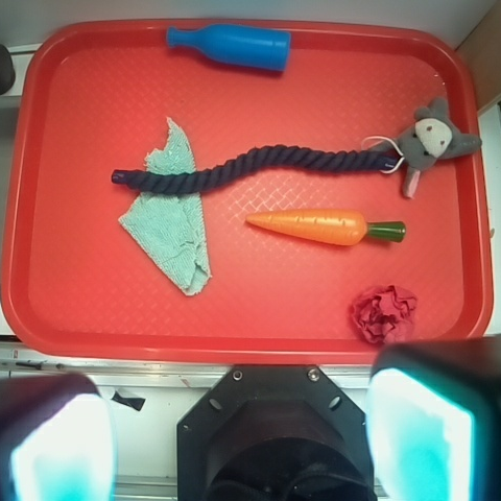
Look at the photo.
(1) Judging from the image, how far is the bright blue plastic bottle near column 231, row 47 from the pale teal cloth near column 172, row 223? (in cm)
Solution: Around 15.8 cm.
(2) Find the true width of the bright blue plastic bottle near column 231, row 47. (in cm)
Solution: My estimate is 3.2 cm.
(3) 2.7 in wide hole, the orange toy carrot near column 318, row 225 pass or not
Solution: yep
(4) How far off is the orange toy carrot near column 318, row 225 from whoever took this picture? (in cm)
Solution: Estimated at 27.6 cm.
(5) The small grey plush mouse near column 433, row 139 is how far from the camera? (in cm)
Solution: Maybe 26.8 cm.
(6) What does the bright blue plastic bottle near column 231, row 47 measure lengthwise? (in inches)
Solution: It measures roughly 4.3 in.
